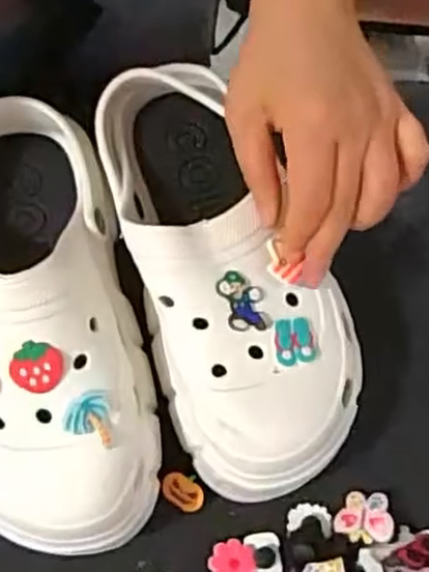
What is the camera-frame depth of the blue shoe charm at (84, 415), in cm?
36.2
